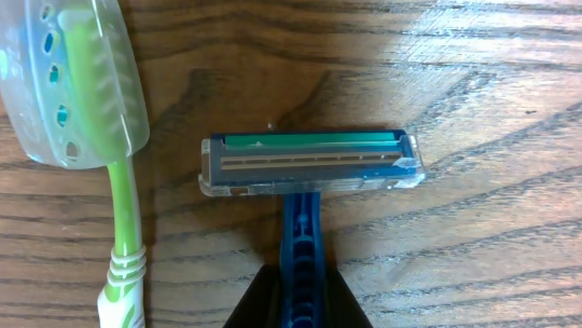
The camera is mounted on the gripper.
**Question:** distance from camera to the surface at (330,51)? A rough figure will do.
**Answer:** Estimated at 8 cm.

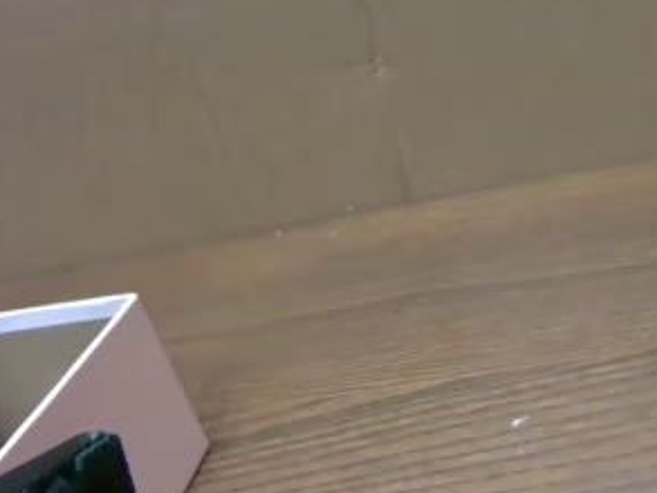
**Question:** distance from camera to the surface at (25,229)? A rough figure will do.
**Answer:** Estimated at 75 cm.

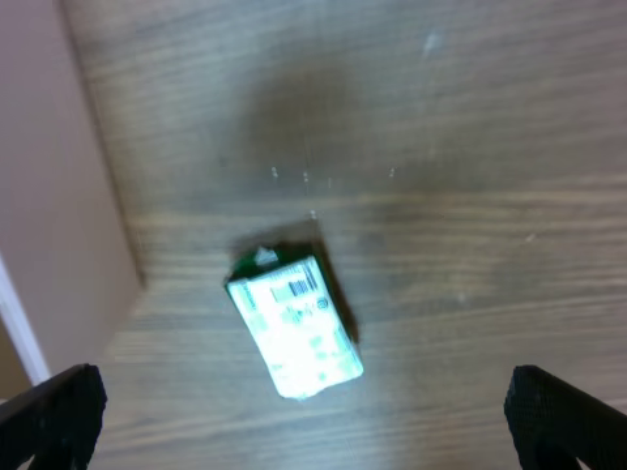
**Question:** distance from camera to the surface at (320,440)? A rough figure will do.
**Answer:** Estimated at 33 cm.

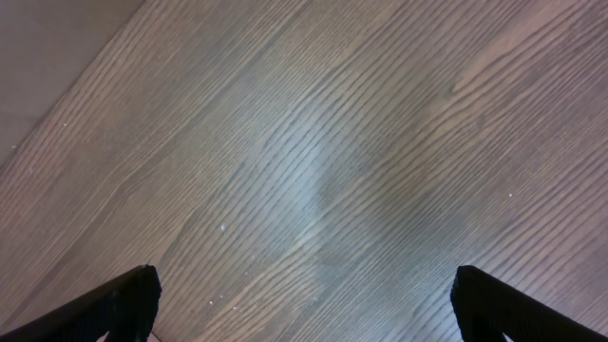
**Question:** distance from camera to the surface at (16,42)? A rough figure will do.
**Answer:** Estimated at 33 cm.

